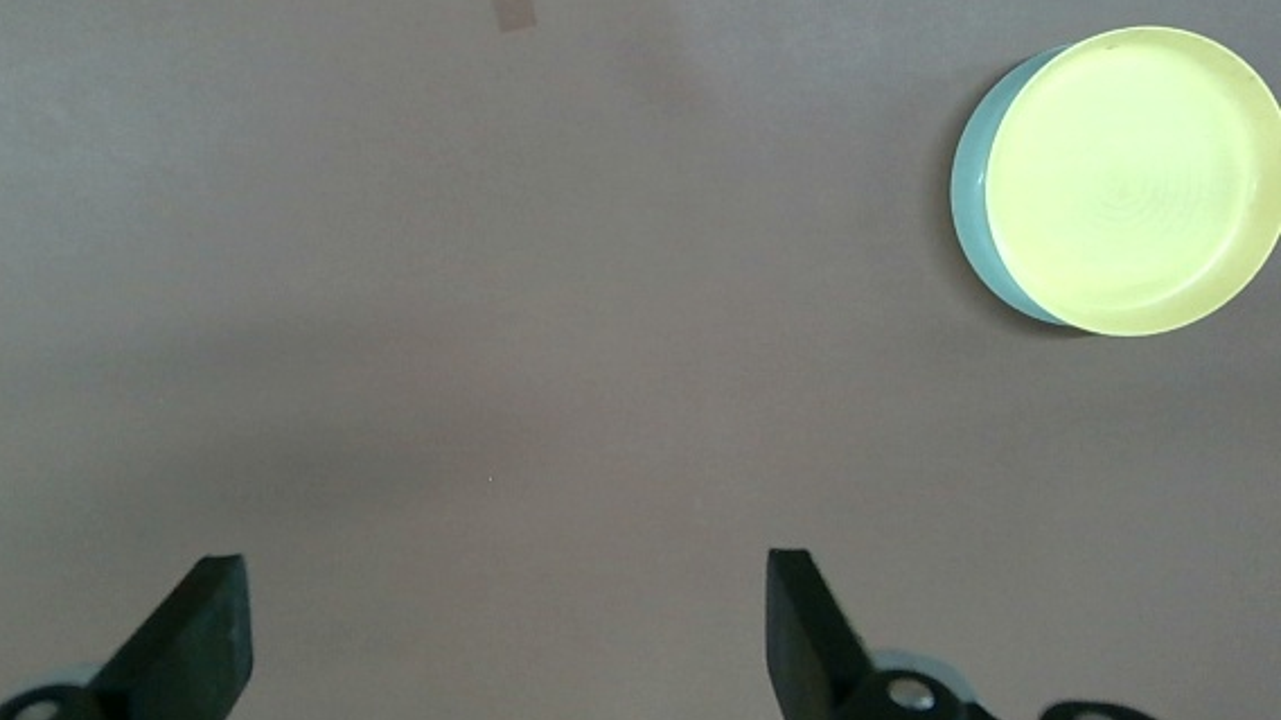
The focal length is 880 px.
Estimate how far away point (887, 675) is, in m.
0.108
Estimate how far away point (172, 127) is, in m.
0.550
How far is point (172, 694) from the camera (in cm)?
12.1
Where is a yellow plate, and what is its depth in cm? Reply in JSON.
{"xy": [1133, 172], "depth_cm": 54.1}
